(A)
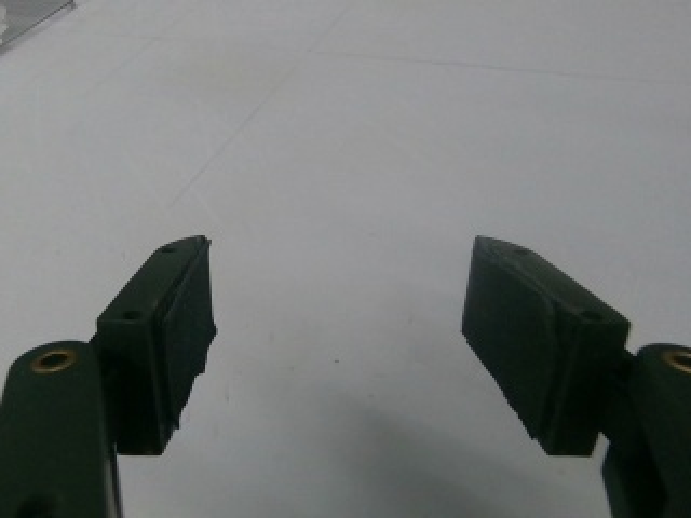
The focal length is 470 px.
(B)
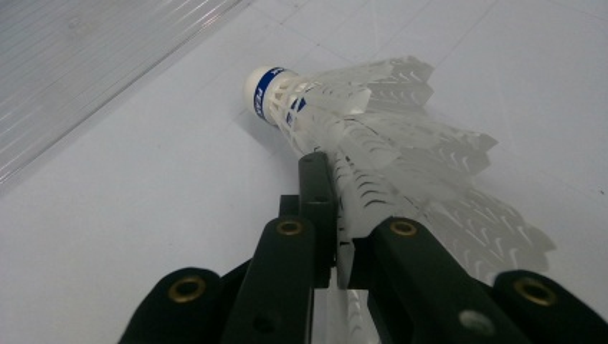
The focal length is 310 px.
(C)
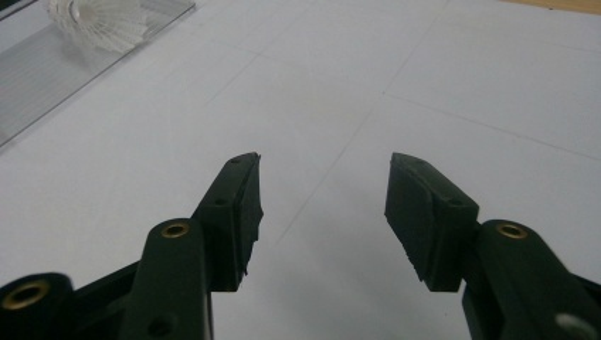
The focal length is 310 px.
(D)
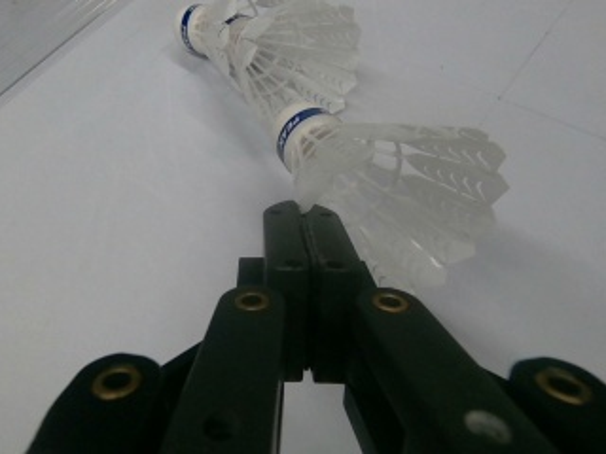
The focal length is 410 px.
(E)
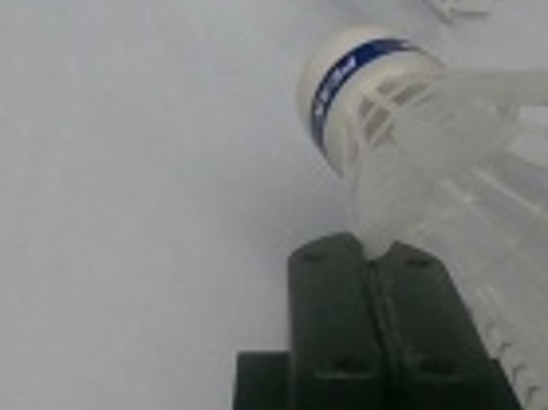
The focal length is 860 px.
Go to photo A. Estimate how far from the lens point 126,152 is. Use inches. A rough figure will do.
9
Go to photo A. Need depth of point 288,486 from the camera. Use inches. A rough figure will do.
5
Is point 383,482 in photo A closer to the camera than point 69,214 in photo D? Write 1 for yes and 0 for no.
1
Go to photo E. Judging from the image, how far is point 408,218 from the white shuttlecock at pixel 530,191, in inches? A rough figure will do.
1
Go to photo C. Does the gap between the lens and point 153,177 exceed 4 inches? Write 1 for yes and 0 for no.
1
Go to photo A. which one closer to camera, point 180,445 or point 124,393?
point 124,393
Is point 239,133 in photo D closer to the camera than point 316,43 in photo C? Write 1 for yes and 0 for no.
1
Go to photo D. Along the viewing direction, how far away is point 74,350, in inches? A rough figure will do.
7
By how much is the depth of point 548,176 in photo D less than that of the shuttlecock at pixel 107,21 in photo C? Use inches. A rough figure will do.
5
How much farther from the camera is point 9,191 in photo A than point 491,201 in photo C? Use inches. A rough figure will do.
2
